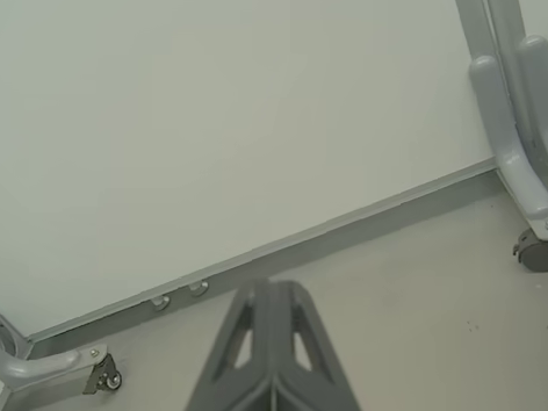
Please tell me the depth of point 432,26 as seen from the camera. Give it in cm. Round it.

78 centimetres or so.

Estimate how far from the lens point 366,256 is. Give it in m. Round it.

That's 0.95 metres.

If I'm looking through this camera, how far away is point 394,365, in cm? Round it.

74 centimetres or so.

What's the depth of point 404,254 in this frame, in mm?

About 907 millimetres.

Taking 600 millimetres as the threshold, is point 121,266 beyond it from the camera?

yes

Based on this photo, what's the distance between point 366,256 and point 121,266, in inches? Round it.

That's roughly 17 inches.

